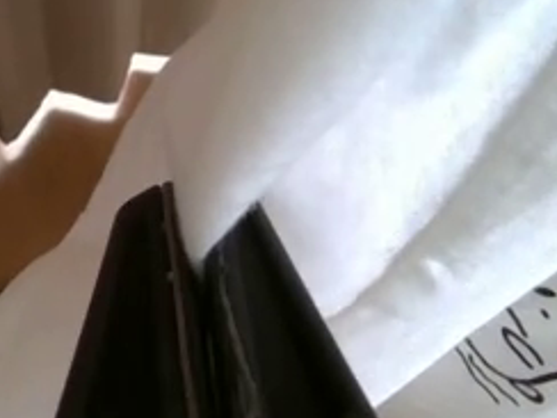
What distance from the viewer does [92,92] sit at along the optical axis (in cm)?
124.2

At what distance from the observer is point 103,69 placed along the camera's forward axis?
119.0 cm

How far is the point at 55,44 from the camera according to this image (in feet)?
3.524

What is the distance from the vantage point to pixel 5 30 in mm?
965
